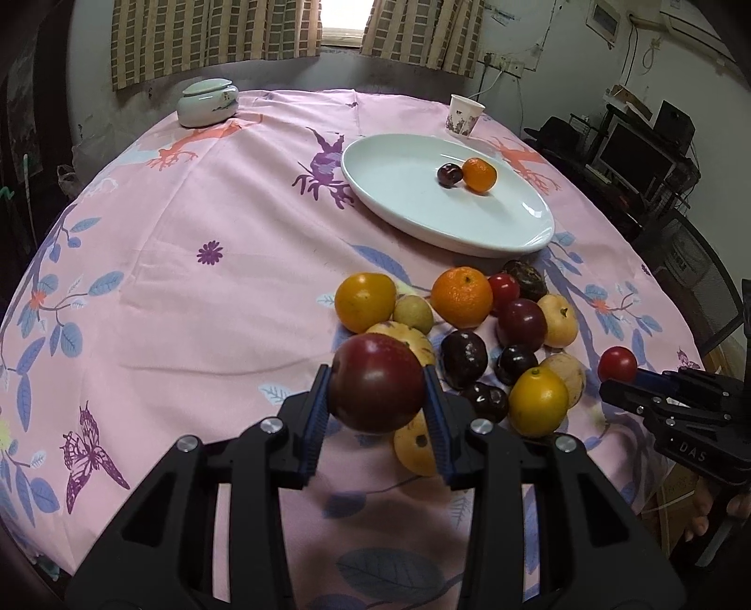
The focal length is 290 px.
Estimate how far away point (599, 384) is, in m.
0.187
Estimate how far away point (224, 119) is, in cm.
44.7
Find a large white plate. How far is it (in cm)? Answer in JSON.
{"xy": [389, 170], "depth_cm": 33.1}
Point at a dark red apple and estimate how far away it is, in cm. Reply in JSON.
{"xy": [376, 386], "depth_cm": 9.8}
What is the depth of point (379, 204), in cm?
23.0
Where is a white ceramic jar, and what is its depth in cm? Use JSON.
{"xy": [207, 102], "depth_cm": 38.6}
